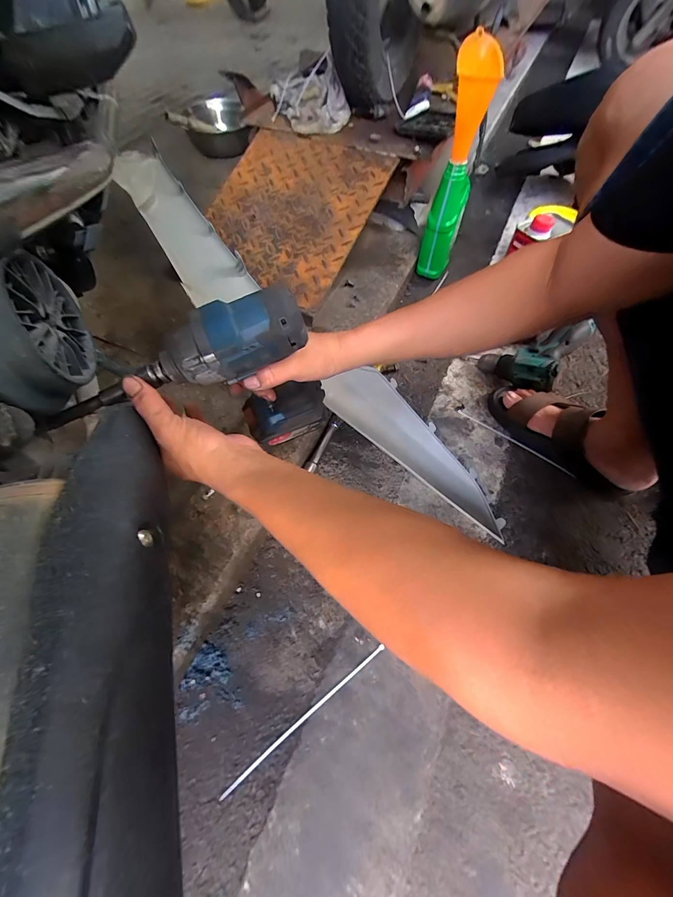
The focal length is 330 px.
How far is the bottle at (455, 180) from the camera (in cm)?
69.0
